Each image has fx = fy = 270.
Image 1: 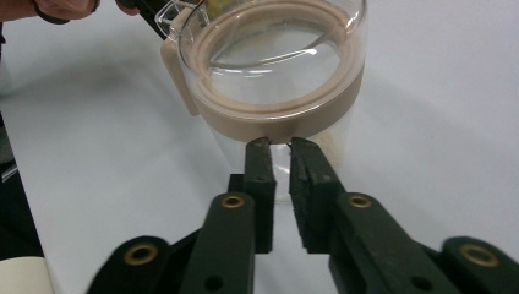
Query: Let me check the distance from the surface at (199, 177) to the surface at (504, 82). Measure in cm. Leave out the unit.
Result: 23.4
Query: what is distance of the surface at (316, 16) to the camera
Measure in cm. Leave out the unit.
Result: 12.0
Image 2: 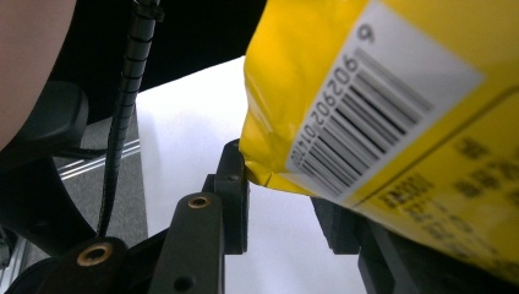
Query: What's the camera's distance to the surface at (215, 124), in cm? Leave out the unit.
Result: 30.2
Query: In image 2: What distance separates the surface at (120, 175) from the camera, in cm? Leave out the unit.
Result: 112.4
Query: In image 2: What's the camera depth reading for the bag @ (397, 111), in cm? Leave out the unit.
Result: 4.3
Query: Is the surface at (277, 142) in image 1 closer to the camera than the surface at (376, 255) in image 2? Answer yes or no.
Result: no
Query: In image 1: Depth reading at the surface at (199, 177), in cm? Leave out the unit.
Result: 19.5
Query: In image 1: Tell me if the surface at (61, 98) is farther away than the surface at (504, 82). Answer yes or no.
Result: yes
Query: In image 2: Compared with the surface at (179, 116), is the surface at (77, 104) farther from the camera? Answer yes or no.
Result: no
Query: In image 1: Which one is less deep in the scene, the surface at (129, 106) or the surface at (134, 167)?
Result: surface at (134, 167)
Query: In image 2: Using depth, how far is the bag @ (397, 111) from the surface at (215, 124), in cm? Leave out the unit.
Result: 26.9
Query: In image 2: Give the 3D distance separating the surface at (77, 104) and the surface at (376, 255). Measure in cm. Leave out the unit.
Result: 26.0
